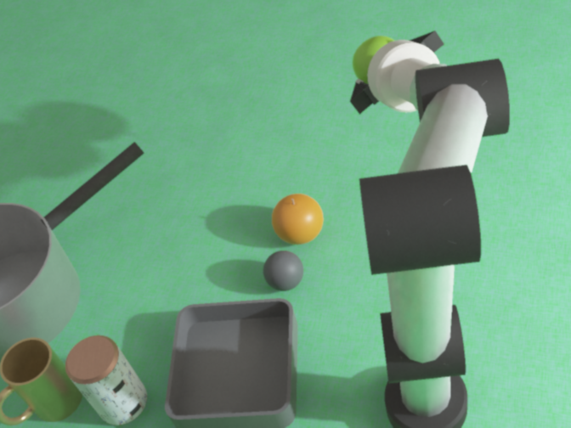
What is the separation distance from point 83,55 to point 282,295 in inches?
28.21

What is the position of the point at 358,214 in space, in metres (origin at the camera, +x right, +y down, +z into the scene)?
(0.110, 0.001, 1.178)

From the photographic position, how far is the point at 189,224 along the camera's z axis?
1.222 m

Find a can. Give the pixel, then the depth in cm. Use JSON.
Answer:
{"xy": [106, 380], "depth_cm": 94.1}

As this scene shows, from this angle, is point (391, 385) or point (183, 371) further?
point (183, 371)

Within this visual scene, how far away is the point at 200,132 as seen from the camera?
135.0 centimetres

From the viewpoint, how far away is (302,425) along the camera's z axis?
98.2 centimetres

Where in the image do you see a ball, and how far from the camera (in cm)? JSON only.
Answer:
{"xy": [283, 270], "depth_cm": 107.3}

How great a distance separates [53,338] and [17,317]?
0.281 feet

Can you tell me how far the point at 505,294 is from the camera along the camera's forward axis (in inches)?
41.33

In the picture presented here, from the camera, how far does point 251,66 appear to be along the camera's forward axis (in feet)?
4.715

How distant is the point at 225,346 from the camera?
1069 millimetres

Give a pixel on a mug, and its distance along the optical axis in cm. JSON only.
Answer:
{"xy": [40, 391], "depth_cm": 98.5}

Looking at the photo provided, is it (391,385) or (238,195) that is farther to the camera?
(238,195)

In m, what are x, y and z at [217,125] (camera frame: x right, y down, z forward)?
(-0.117, -0.152, 1.354)

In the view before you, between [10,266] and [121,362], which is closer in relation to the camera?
[121,362]

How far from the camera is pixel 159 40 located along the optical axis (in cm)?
153.3

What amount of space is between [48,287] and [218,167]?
346mm

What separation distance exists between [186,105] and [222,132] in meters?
0.103

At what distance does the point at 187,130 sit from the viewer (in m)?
1.358

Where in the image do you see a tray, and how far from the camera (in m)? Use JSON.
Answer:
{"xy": [234, 365], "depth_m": 1.048}
